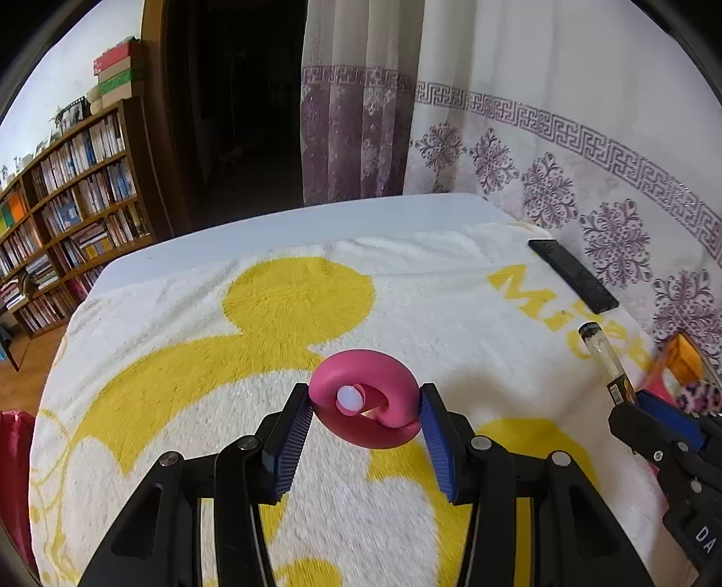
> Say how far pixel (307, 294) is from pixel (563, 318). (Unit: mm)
Roughly 286 millimeters.
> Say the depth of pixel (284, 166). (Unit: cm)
Roughly 250.8 centimeters from the viewpoint.
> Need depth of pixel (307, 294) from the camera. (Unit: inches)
Close to 10.8 inches.
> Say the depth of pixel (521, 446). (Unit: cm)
Maybe 16.3 centimeters.
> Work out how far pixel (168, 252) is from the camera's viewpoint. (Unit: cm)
About 35.2 centimeters.
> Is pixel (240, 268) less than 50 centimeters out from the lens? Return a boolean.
true
